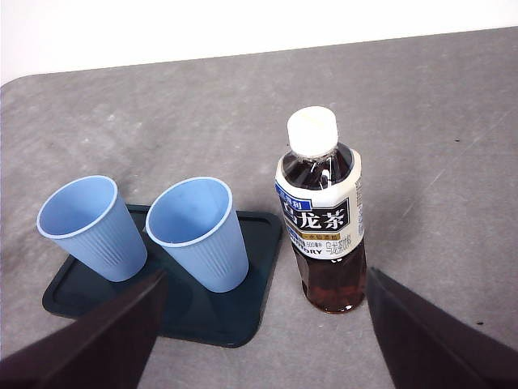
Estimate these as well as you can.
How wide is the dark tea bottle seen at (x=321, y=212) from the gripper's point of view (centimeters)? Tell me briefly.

The width of the dark tea bottle seen at (x=321, y=212) is 5.6 cm.

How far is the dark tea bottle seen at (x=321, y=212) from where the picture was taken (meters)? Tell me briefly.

In camera coordinates, the dark tea bottle seen at (x=321, y=212) has a depth of 0.241 m.

